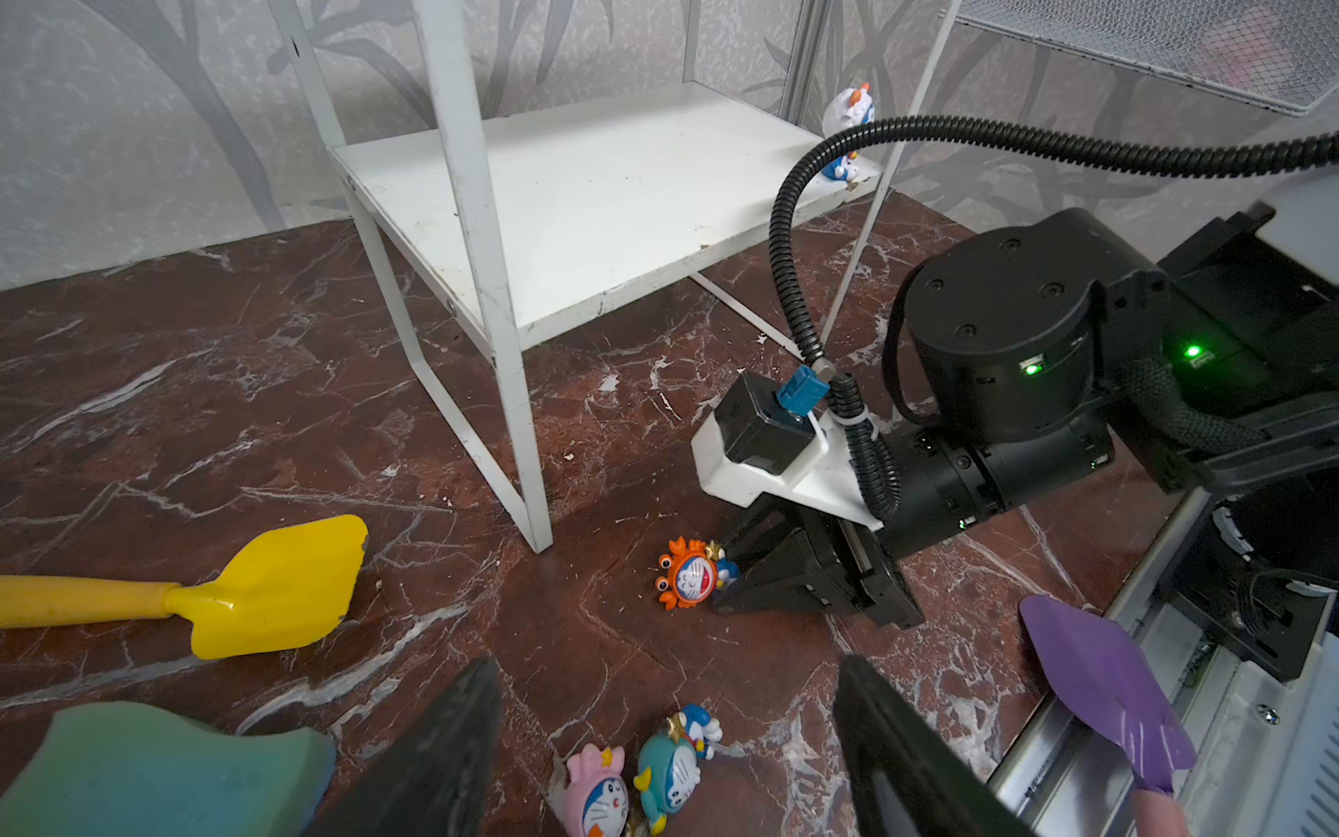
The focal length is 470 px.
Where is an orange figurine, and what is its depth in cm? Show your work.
Location: (694, 565)
Edges: (658, 590), (722, 547)
Size in pixels = sqrt((722 - 658)^2 + (590 - 547)^2) = 77 px
Real size: about 4.6 cm
Distance from the camera = focal length * real size / size in pixels = 470 * 4.6 / 77 = 28.1 cm
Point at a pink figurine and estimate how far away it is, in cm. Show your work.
Location: (597, 792)
Edges: (566, 790), (626, 790)
Size in pixels = 626 - 566 = 60 px
Real size: about 2.7 cm
Distance from the camera = focal length * real size / size in pixels = 470 * 2.7 / 60 = 21.1 cm
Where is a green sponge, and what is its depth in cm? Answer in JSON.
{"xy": [132, 768], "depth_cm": 19.5}
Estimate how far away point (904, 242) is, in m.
0.602
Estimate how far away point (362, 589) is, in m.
0.281
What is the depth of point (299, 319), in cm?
42.2
